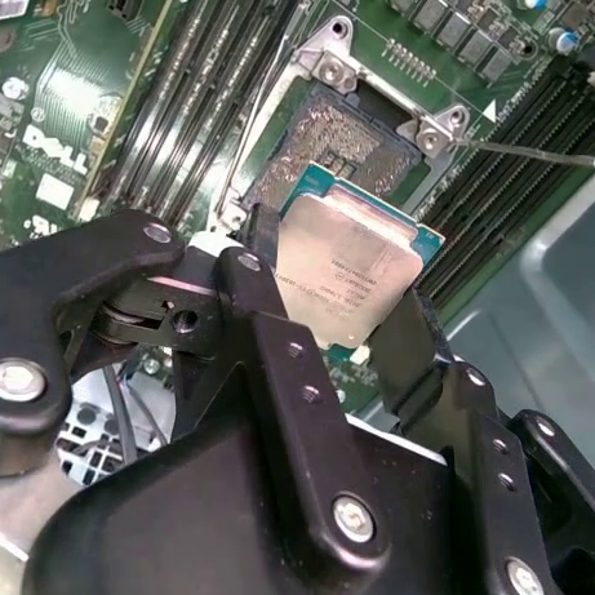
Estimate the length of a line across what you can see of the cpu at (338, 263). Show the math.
Physical size ≈ 4.2 cm
Opposite edges: (277, 226), (398, 300)
Size in the image = √((398 − 277)² + (300 − 226)²) = 142 px
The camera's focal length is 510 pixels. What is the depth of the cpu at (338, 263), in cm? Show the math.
Depth = focal length × physical size / size in the image = 510 × 4.2 / 142 = 15.1 cm
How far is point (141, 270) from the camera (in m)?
0.10
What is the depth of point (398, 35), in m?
0.18
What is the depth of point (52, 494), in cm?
6.2
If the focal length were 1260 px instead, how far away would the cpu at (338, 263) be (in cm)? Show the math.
Depth = focal length × physical size / size in the image = 1260 × 4.2 / 142 = 37.3 cm
